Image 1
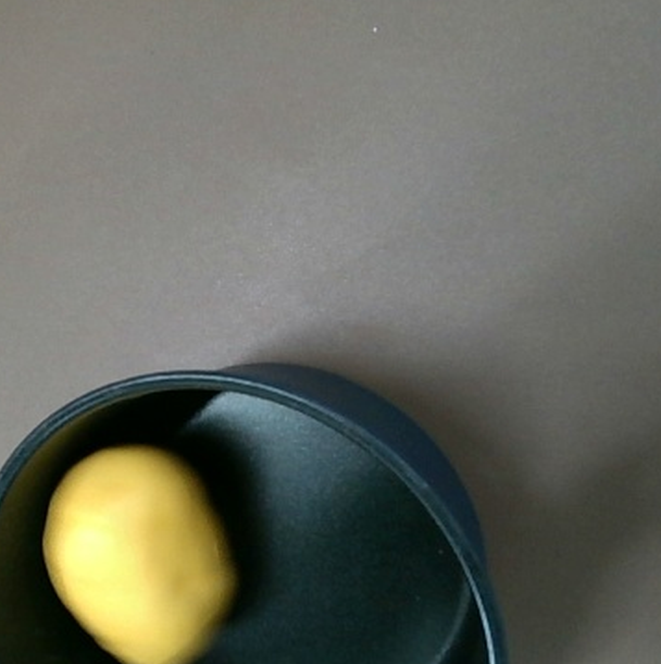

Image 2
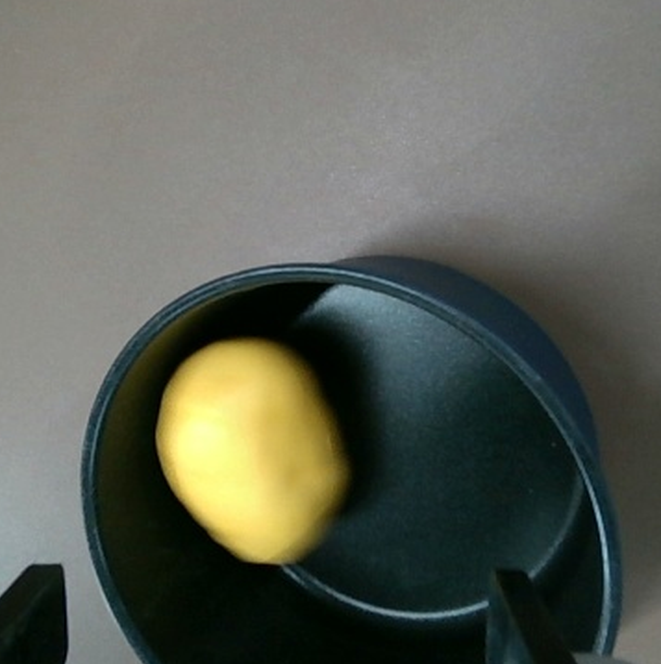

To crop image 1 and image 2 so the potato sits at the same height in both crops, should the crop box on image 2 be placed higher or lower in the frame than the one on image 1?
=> Higher.
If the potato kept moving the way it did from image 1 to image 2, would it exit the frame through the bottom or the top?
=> The top.
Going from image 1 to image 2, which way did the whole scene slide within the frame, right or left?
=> Right.
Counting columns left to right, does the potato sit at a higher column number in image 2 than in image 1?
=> Yes.
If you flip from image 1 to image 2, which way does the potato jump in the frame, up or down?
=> Up.
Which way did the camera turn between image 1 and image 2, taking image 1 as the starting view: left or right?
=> Left.
